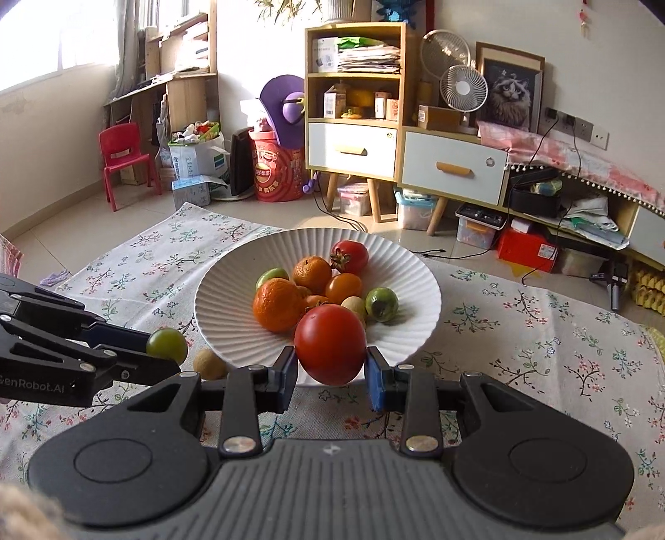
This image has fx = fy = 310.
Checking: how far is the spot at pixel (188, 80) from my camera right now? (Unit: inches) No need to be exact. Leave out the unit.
53
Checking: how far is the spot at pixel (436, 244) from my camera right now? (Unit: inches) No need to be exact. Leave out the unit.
43
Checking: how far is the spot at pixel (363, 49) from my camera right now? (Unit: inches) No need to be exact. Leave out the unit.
33
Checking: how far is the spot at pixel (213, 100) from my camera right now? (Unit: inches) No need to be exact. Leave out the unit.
60
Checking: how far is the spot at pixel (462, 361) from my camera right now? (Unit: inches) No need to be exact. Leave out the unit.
9
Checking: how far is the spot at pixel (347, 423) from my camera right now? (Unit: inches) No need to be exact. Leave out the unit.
8
